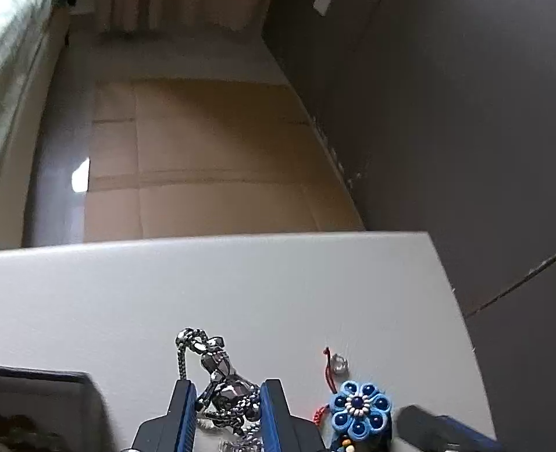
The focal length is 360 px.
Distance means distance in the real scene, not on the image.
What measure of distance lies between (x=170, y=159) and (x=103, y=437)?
2.654 feet

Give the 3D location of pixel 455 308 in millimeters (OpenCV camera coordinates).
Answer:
(157, 63, 279)

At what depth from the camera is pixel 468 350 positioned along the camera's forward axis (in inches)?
10.16

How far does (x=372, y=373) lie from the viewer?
0.222 meters

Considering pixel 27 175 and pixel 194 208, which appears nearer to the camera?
pixel 27 175

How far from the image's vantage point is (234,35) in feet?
4.632

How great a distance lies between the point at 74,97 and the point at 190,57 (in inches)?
18.35

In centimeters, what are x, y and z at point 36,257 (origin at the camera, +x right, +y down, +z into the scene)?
(-15.4, 1.4, 19.3)

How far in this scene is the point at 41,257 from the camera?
194mm

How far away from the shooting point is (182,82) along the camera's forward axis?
1108mm

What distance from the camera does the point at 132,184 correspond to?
0.801 meters

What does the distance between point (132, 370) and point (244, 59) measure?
136.9cm

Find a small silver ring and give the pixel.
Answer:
(337,362)

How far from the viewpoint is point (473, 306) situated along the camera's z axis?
2.019 ft

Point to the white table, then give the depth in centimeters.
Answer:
[36, 313], 17.3 centimeters

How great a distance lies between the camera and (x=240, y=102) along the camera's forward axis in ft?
3.684

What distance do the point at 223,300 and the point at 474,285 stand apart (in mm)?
583

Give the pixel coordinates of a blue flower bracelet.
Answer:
(360, 407)

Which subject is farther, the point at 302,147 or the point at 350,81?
the point at 302,147

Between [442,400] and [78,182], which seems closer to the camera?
[442,400]
